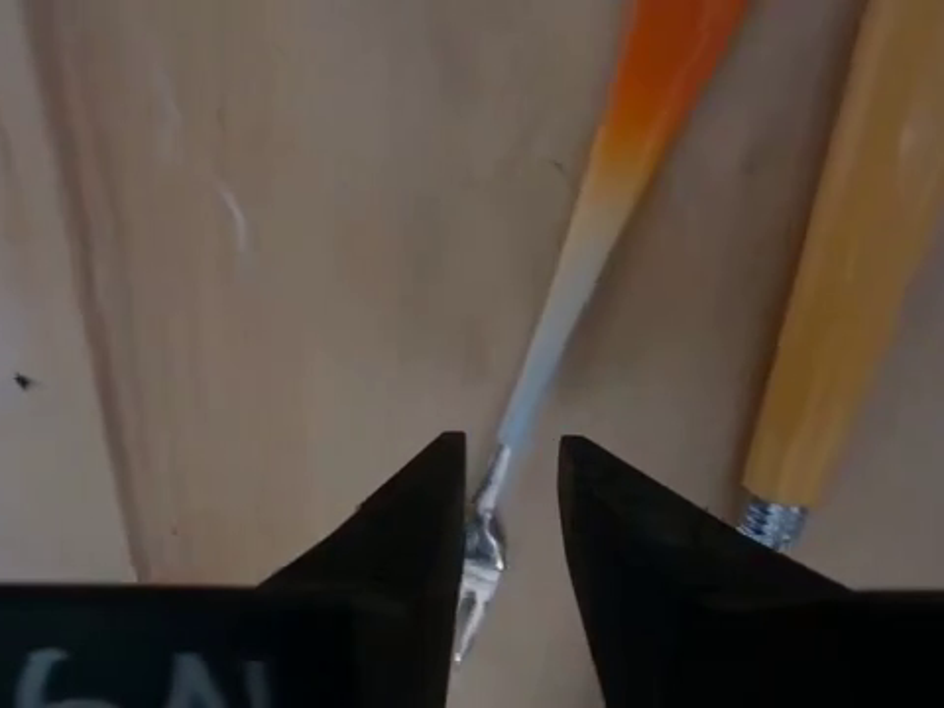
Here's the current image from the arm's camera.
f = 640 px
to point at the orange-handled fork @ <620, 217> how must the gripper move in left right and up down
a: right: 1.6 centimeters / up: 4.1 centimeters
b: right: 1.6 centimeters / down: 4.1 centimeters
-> a: right: 1.6 centimeters / up: 4.1 centimeters
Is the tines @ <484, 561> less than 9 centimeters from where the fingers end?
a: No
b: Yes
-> b: Yes
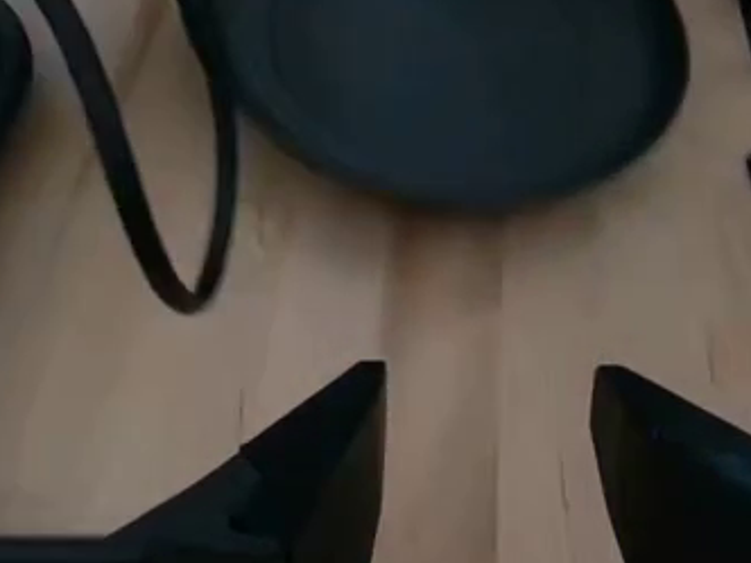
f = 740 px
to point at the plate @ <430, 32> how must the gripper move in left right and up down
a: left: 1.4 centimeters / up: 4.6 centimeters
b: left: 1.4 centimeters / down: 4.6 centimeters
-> a: left: 1.4 centimeters / up: 4.6 centimeters
